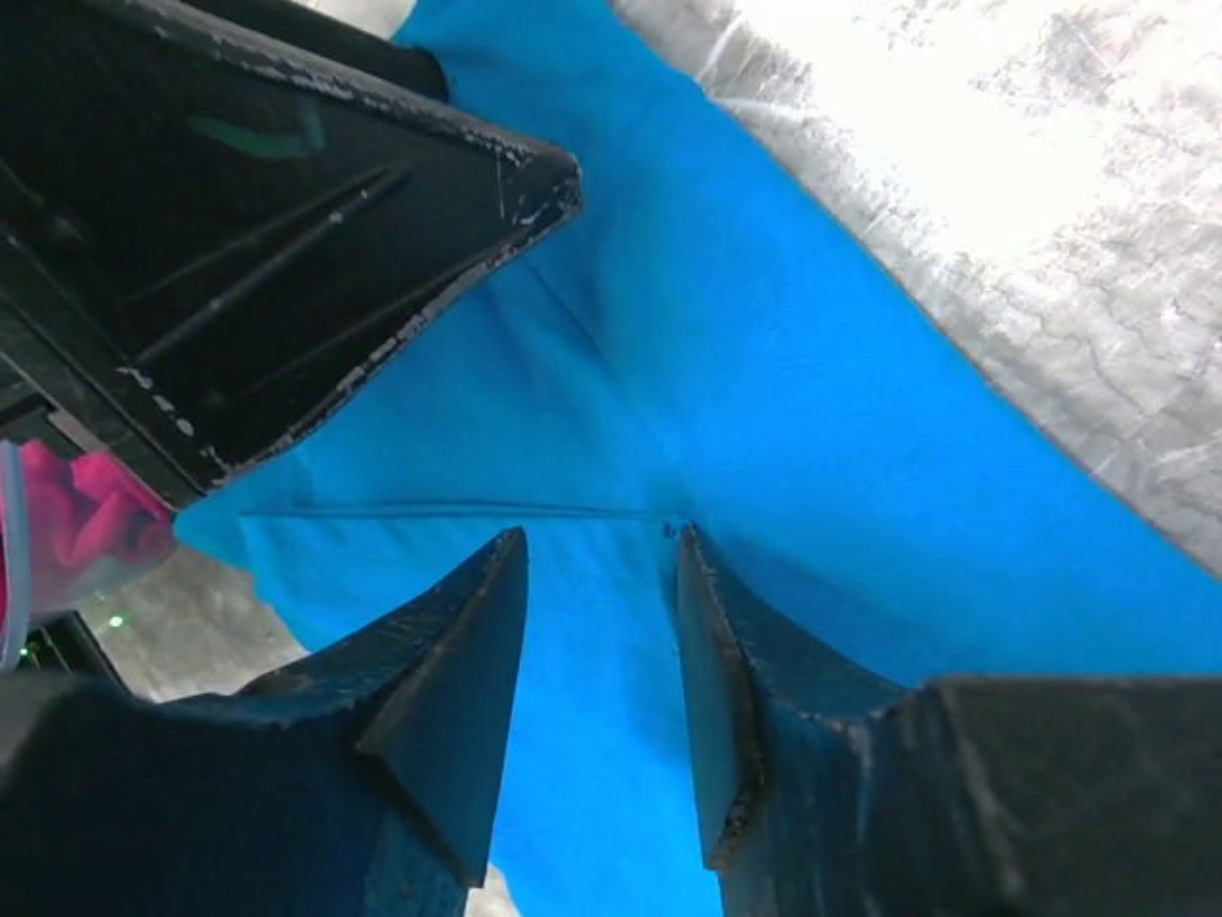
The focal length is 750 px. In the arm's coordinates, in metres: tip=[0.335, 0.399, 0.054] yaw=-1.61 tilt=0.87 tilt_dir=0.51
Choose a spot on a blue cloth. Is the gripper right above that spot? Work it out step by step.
Blue cloth: pixel (701, 358)
Going straight down, the gripper lands at: (658, 522)
Error right in the image ≈ 0.017 m
Error up in the image ≈ 0.038 m
Image right, in the arm's axes = (cos(yaw), sin(yaw)) = (cos(-1.61), sin(-1.61)) = (-0.039, -0.999)
Image up, in the arm's axes = (-sin(yaw), cos(yaw)) = (0.999, -0.039)
Move = error right × image right + error up × image up = 0.017 × (-0.039, -0.999) + 0.038 × (0.999, -0.039) = (0.037, -0.018) m
Goal = tip + move = (0.335, 0.399) + (0.037, -0.018) = (0.372, 0.381) m
Length of the move = √(0.037² + (-0.018)²) = 0.041 m
Lined up (within 0.02 m)? 0.041 ≥ 0.02, so no
